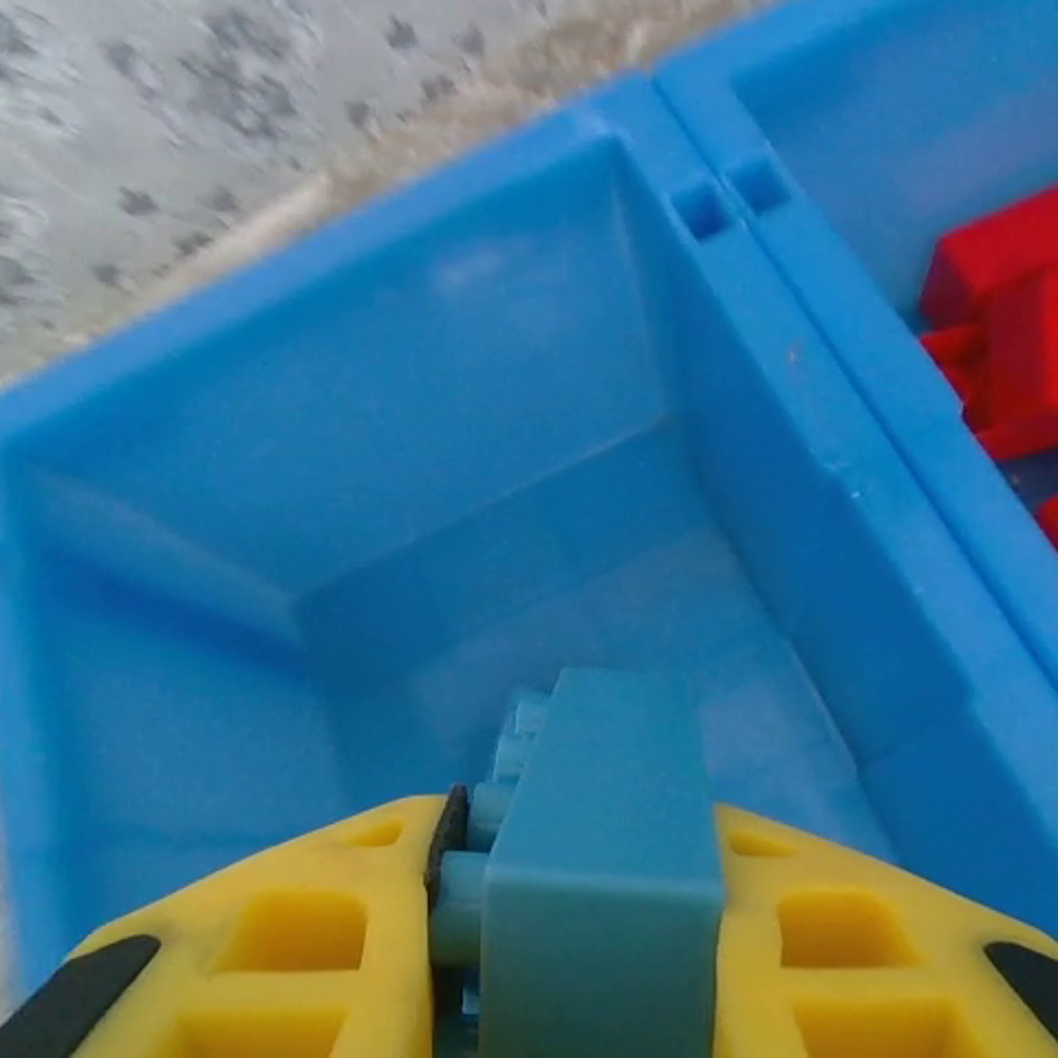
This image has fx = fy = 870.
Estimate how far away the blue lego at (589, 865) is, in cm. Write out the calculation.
Real size ≈ 1.7 cm
Endpoints: (487, 862), (719, 869)
Apparent size = √((719 - 487)² + (869 - 862)²) = 232 px
Depth = focal length · real size / apparent size = 870 · 1.7 / 232 = 6.4 cm
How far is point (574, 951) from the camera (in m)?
0.062
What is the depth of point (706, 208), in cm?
15.0
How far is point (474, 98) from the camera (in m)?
0.323
